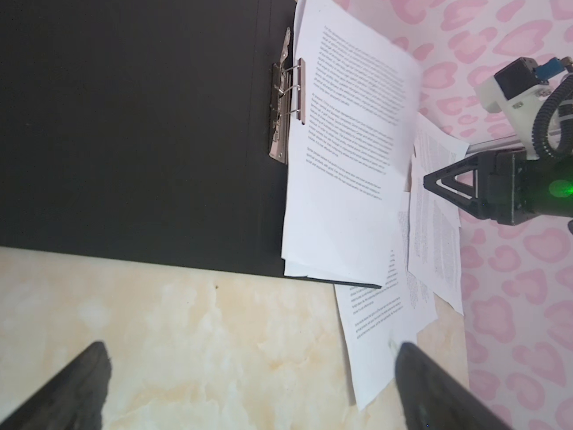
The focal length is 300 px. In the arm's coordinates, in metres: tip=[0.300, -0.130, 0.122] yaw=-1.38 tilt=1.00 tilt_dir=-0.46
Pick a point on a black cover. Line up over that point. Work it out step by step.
Black cover: at (55, 59)
Spot straight below the gripper: (113, 325)
Error right in the picture ≈ -0.049 m
Error up in the picture ≈ 0.137 m
Picture right, in the arm's axes = (cos(yaw), sin(yaw)) = (cos(-1.38), sin(-1.38)) = (0.190, -0.982)
Picture up, in the arm's axes = (-sin(yaw), cos(yaw)) = (0.982, 0.190)
Move = error right * picture right + error up * picture up = -0.049 * (0.190, -0.982) + 0.137 * (0.982, 0.190) = (0.125, 0.074) m
Goal = tip + move = (0.300, -0.130) + (0.125, 0.074) = (0.425, -0.056) m
Distance to move = sqrt(0.125^2 + 0.074^2) = 0.145 m
Already lined up (within 0.02 m)? 0.145 >= 0.02, so no
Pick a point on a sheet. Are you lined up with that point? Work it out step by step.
Sheet: at (353, 146)
Spot straight below the gripper: (113, 325)
Error right in the picture ≈ 0.270 m
Error up in the picture ≈ 0.173 m
Picture right, in the arm's axes = (cos(yaw), sin(yaw)) = (cos(-1.38), sin(-1.38)) = (0.190, -0.982)
Picture up, in the arm's axes = (-sin(yaw), cos(yaw)) = (0.982, 0.190)
Move = error right * picture right + error up * picture up = 0.270 * (0.190, -0.982) + 0.173 * (0.982, 0.190) = (0.221, -0.232) m
Goal = tip + move = (0.300, -0.130) + (0.221, -0.232) = (0.521, -0.362) m
Distance to move = sqrt(0.221^2 + (-0.232)^2) = 0.320 m
Lined up (within 0.02 m)? 0.320 >= 0.02, so no
